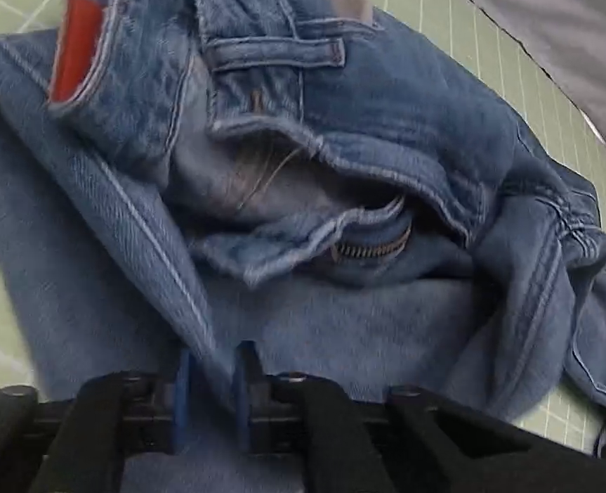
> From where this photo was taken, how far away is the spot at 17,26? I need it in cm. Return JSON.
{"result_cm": 19.8}
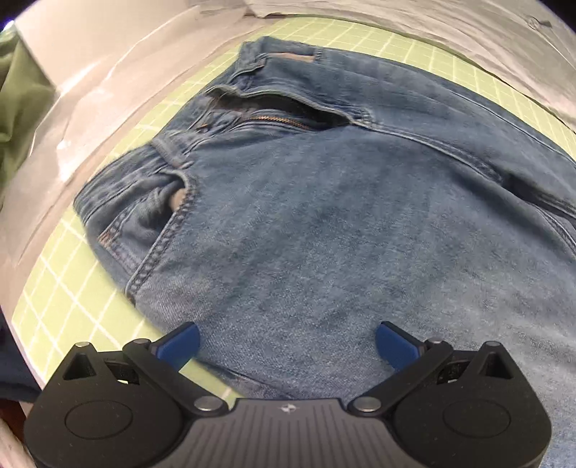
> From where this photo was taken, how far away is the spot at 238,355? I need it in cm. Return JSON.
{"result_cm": 13.3}
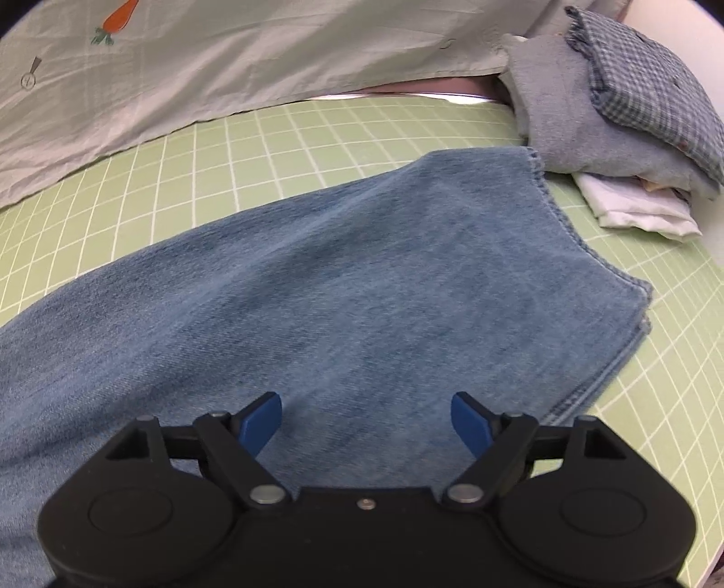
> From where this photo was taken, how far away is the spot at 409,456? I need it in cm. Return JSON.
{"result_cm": 15.7}
